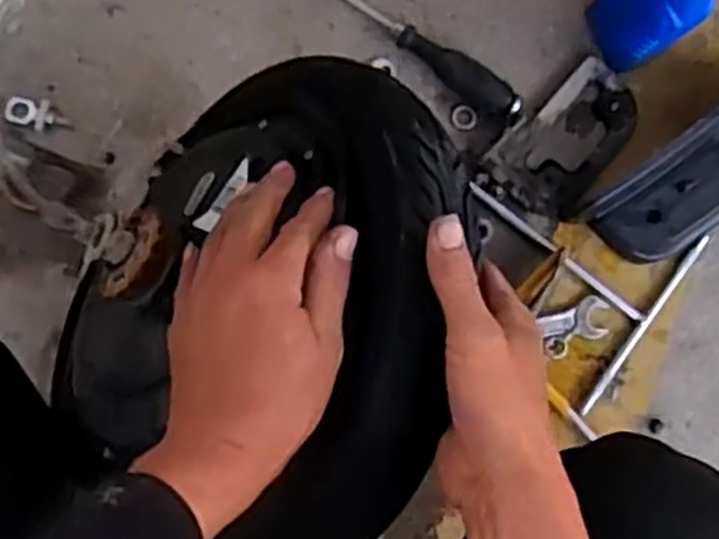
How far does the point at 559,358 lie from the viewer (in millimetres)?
753

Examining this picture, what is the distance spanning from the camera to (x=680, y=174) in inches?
29.60

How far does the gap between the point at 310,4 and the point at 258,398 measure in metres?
0.452

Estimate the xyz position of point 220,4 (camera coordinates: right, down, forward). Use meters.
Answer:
(-0.114, -0.217, 0.764)

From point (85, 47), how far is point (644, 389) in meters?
0.536

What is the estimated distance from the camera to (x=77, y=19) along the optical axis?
0.749 metres

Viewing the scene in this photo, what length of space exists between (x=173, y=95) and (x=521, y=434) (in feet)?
1.516

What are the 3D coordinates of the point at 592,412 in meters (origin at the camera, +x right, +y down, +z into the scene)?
(0.196, 0.120, 0.757)

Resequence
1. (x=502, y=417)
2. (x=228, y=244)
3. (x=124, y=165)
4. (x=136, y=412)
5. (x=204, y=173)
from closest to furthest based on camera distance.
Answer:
(x=502, y=417), (x=228, y=244), (x=136, y=412), (x=204, y=173), (x=124, y=165)

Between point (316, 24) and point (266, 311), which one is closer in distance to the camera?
point (266, 311)

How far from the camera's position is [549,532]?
0.395m

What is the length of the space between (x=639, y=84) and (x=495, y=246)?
193 mm

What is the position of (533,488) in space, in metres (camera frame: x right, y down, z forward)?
(0.077, 0.098, 0.403)

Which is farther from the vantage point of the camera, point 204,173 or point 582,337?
point 582,337

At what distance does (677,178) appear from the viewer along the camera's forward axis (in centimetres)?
75.3

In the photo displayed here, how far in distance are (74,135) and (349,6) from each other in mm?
245

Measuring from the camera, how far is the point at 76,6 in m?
0.751

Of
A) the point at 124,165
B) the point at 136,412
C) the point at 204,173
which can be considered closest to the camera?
the point at 136,412

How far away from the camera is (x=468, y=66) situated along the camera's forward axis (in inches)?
29.71

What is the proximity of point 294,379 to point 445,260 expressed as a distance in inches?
3.55

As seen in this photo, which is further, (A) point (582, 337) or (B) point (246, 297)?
(A) point (582, 337)

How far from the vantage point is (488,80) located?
2.467 feet

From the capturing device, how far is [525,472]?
40.5 centimetres
